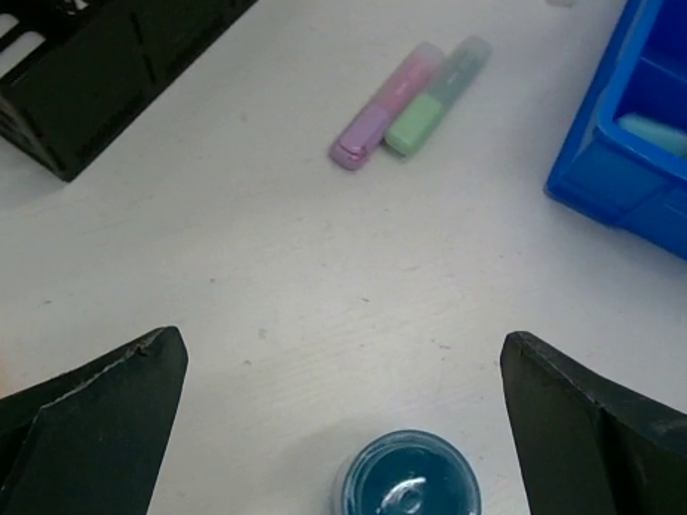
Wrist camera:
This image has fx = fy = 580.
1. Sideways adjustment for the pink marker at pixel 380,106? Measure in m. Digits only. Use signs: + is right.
+0.017
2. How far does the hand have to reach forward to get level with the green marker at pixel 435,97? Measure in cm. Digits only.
27.0
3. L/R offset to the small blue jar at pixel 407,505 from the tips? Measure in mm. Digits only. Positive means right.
+26
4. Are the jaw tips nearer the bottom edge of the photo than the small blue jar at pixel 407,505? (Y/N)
N
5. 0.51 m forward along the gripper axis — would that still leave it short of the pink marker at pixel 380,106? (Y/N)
N
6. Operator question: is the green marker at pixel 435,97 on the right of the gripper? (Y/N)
Y
